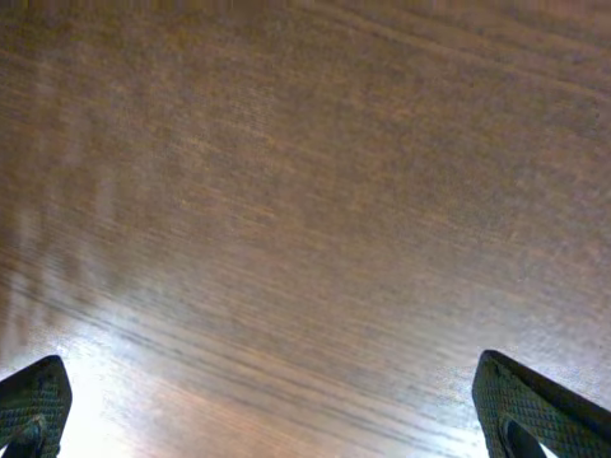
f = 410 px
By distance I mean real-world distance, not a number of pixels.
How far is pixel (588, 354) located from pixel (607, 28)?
11.3 centimeters
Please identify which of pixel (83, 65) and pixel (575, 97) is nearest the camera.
pixel (575, 97)
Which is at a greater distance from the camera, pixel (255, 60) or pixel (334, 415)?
pixel (334, 415)
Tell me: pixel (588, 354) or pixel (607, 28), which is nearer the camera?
pixel (607, 28)
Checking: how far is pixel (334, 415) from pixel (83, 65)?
19.1 centimeters
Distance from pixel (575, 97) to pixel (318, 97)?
8.5 centimeters
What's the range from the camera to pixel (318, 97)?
15.5 centimeters
